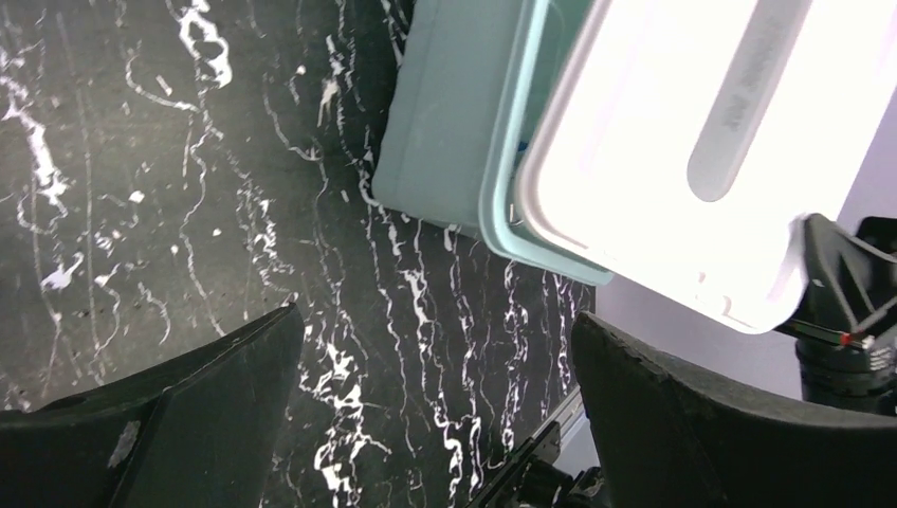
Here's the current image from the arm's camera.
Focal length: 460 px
jaw tip to the white lid distance: 20.2 cm
measured depth of the teal bin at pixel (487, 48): 29.8 cm
the teal bin lateral offset from jaws: Right: 3.3 cm
